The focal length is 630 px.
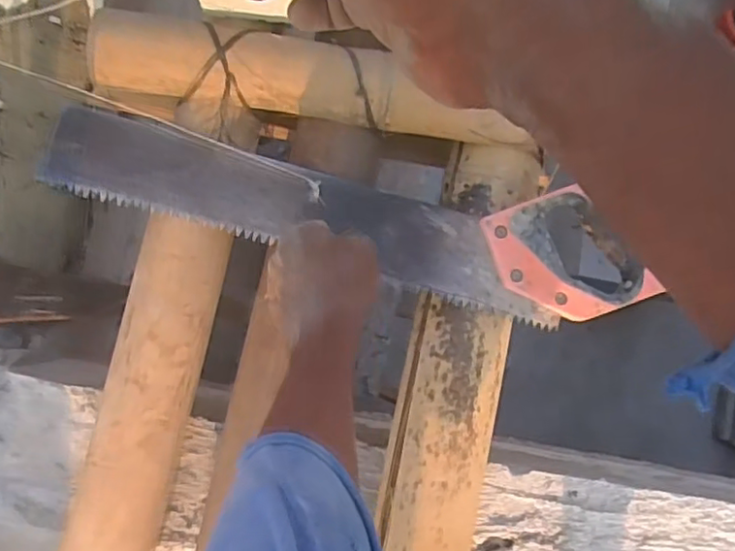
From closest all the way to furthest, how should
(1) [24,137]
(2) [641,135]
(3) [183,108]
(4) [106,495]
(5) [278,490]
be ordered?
(2) [641,135], (5) [278,490], (4) [106,495], (3) [183,108], (1) [24,137]

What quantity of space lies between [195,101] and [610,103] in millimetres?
417

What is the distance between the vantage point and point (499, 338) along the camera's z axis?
21.17 inches

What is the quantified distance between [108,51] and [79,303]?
0.313 m

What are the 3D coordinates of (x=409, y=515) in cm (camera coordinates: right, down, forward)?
(3.5, 19.6, 51.2)

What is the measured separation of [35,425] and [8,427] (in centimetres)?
2.7

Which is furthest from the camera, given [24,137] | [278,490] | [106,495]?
[24,137]

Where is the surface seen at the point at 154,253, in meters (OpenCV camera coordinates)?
(-0.173, -0.018, 0.507)

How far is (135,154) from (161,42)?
0.305ft

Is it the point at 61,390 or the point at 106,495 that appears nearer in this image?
the point at 106,495

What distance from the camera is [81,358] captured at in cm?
72.5

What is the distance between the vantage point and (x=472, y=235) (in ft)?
1.725

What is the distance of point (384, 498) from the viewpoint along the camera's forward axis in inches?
20.87

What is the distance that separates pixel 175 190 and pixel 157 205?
0.060 ft

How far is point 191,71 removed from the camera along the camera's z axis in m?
0.506

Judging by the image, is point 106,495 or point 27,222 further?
point 27,222

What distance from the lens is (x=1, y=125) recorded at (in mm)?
628

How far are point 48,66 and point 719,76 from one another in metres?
0.609

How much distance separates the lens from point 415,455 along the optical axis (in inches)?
20.44

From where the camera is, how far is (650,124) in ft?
0.549

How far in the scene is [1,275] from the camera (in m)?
0.401

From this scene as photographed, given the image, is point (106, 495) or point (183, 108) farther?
point (183, 108)

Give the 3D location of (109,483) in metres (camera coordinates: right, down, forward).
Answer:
(-0.199, 0.160, 0.483)
